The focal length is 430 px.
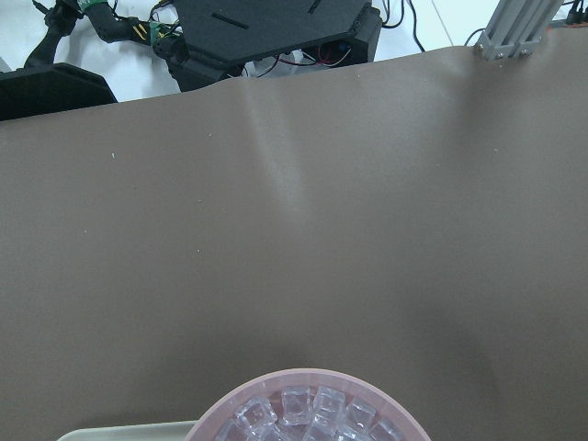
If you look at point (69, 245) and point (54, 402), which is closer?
point (54, 402)

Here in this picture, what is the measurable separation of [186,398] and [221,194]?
0.211 m

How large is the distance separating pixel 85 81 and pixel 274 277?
1.072 ft

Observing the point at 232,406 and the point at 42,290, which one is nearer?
the point at 232,406

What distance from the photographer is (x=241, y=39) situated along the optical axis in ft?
1.784

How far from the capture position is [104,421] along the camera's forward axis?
0.387 metres

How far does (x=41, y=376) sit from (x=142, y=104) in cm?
31.9

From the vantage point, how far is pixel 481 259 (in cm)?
44.7

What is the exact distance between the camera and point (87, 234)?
45.7cm

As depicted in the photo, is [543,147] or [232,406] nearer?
[232,406]

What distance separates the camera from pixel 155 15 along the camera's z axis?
727 millimetres

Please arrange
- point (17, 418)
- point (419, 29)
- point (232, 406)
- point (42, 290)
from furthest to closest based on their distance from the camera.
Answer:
point (419, 29) > point (42, 290) > point (17, 418) > point (232, 406)

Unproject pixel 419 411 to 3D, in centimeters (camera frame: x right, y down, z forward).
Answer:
(11.4, 17.2, 39.1)

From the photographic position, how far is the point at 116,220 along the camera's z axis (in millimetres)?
464

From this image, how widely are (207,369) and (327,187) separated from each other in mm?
228

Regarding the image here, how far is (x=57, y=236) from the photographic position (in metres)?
0.457

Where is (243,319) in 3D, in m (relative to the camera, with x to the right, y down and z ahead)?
(-0.050, 0.095, 0.423)

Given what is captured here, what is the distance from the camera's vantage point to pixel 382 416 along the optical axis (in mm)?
324

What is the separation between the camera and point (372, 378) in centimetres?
40.2

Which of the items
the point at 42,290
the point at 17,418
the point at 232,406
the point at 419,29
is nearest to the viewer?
the point at 232,406

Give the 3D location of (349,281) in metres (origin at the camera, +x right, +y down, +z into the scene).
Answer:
(0.056, 0.060, 0.438)

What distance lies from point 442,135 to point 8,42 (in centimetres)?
69.2

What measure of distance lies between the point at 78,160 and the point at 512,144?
1.657ft
